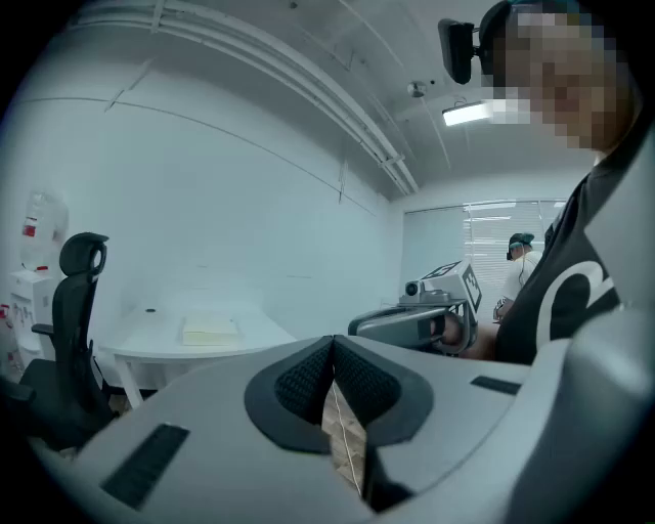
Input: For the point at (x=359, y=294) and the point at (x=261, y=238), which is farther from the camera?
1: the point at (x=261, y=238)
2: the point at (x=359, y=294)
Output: 2
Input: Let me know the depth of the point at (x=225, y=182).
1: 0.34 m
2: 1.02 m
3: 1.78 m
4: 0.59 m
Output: 2
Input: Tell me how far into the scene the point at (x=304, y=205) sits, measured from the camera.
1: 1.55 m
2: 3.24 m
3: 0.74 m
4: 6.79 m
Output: 1
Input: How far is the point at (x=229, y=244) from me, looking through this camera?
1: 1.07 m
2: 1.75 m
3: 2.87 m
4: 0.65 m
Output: 1
